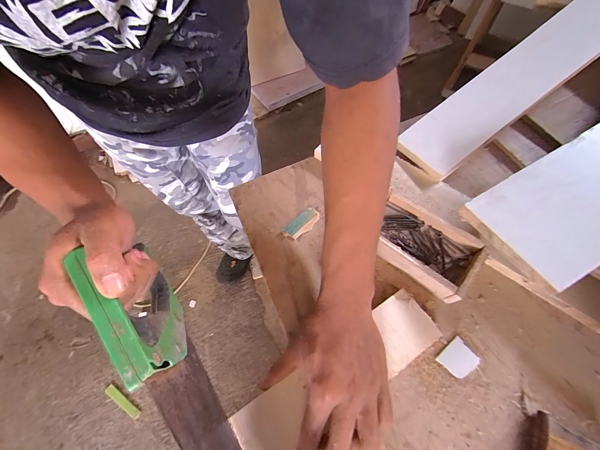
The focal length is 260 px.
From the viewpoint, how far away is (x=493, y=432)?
27.1 cm

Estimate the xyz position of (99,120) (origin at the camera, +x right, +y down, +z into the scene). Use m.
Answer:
(-0.342, -0.179, 0.451)

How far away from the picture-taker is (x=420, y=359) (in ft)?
0.996

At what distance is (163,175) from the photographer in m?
0.632

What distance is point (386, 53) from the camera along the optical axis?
0.795ft

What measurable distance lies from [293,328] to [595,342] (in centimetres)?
34.6

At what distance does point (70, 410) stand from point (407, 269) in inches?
47.62

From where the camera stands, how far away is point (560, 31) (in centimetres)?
51.3

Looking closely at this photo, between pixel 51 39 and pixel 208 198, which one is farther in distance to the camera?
pixel 208 198

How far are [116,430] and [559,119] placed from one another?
1.411 metres

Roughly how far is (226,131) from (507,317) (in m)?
0.540

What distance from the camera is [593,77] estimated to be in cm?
46.9

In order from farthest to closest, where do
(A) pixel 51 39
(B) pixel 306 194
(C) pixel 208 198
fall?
(C) pixel 208 198 > (B) pixel 306 194 > (A) pixel 51 39

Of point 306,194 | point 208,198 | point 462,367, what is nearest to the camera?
point 462,367

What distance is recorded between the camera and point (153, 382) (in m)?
0.207

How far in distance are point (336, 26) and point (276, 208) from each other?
0.241m

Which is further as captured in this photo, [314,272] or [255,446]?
[314,272]

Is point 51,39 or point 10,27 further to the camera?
point 51,39

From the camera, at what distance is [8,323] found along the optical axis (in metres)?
1.038

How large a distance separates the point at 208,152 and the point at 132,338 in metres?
0.414

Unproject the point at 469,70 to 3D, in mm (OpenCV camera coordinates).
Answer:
(801, -733, 1248)

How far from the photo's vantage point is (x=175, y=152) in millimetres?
590

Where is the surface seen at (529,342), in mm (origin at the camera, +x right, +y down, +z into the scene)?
(268, 136, 307)
